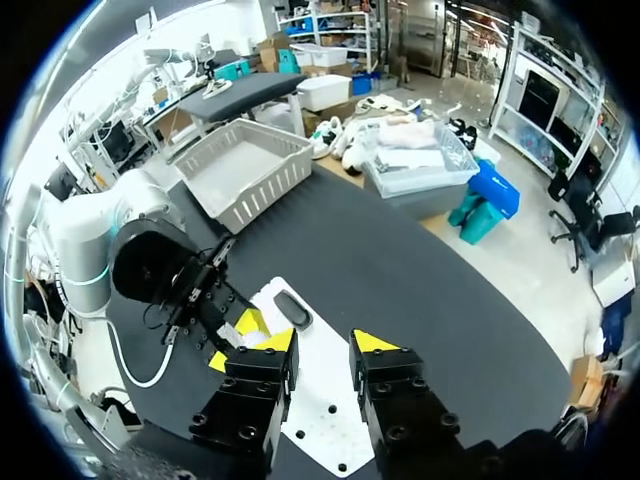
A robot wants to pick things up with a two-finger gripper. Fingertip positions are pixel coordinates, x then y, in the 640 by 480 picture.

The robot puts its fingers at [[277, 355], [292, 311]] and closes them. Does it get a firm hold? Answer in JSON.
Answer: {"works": false, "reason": "finger_hits_object"}

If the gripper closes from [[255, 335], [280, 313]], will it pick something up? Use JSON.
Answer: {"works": false, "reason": "finger_hits_object"}

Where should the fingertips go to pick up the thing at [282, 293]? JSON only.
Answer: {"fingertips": [[282, 324], [309, 300]]}

